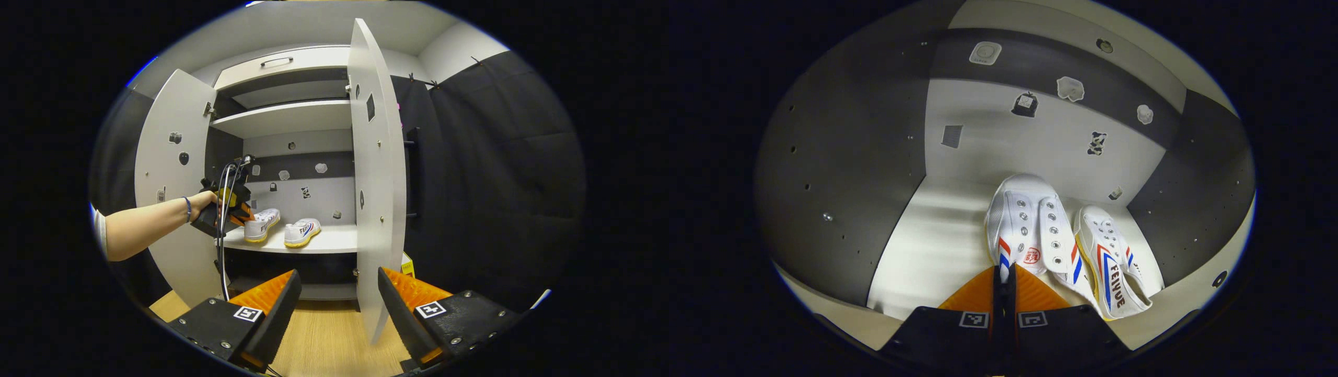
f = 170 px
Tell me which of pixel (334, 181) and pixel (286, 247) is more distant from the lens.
Depth comparison of pixel (334, 181) and pixel (286, 247): the farther is pixel (334, 181).
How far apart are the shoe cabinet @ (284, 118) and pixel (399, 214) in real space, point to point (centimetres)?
As the crow flies, the shoe cabinet @ (284, 118) to pixel (399, 214) is 54.0 cm.
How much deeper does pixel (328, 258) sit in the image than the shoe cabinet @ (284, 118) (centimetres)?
Depth-wise, pixel (328, 258) exceeds the shoe cabinet @ (284, 118) by 20.3 cm.
